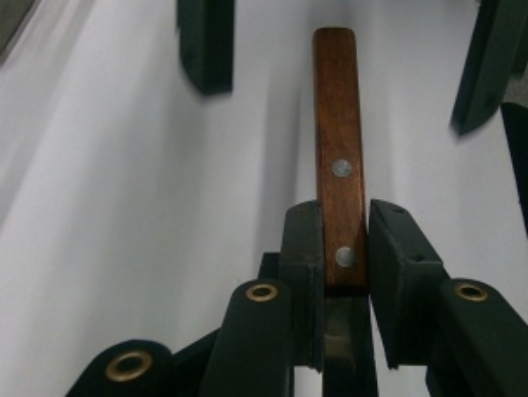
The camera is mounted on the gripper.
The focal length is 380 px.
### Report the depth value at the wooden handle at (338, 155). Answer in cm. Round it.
Roughly 9 centimetres from the viewpoint.

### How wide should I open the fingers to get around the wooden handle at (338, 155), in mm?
I'd put it at 11 millimetres.

